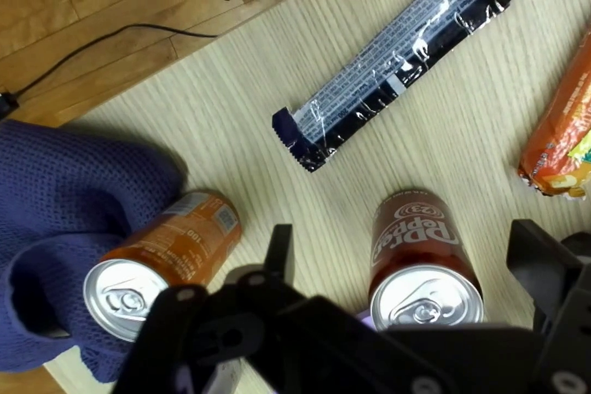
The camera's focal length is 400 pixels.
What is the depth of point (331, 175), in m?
0.28
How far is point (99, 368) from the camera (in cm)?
34.0
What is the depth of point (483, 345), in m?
0.09
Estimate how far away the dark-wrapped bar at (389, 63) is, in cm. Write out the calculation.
Real size ~ 3.5 cm
Edges: (370, 41), (409, 86)
Size in pixels = sqrt((409 - 370)**2 + (86 - 41)**2) = 60 px
Distance = focal length * real size / size in pixels = 400 * 3.5 / 60 = 23.3 cm
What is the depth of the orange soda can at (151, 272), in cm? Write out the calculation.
Real size ~ 11.1 cm
Edges: (93, 317), (234, 210)
Size in pixels = sqrt((234 - 93)**2 + (317 - 210)**2) = 177 px
Distance = focal length * real size / size in pixels = 400 * 11.1 / 177 = 25.1 cm
